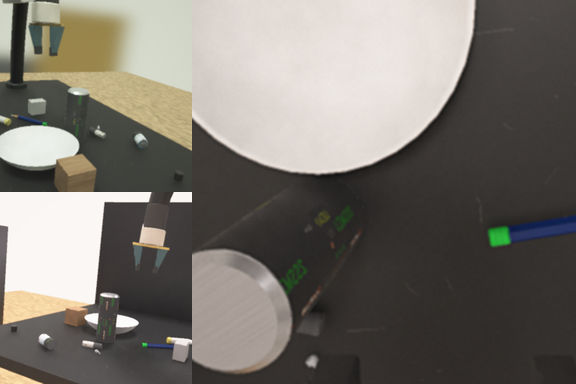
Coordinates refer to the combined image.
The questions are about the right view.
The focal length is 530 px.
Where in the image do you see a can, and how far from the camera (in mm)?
(261,276), 205 mm

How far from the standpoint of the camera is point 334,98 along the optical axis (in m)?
0.313

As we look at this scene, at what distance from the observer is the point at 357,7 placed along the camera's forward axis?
298mm

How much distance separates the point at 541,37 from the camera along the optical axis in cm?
28.7

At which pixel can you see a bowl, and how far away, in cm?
(309,51), 31.0 cm

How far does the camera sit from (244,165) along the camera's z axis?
34.0 cm

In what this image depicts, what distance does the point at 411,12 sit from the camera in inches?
11.46
